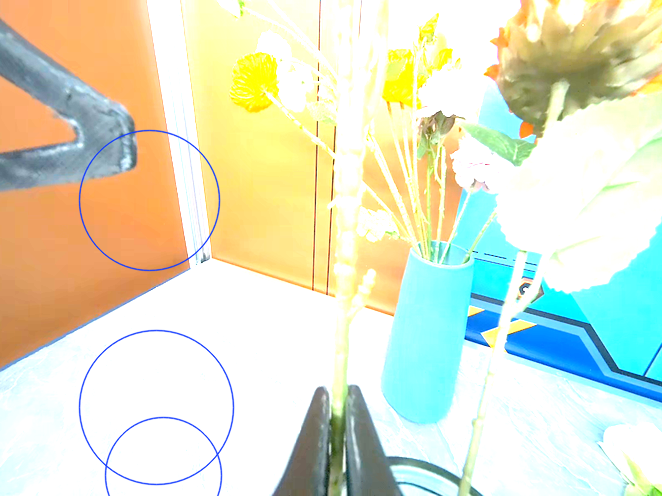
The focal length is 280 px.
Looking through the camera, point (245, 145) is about 61.4 centimeters away.
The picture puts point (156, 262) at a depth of 68.4 centimeters.
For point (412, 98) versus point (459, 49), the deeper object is point (459, 49).
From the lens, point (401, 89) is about 27.9 centimeters away.
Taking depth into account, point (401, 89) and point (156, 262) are 66.5 centimeters apart.
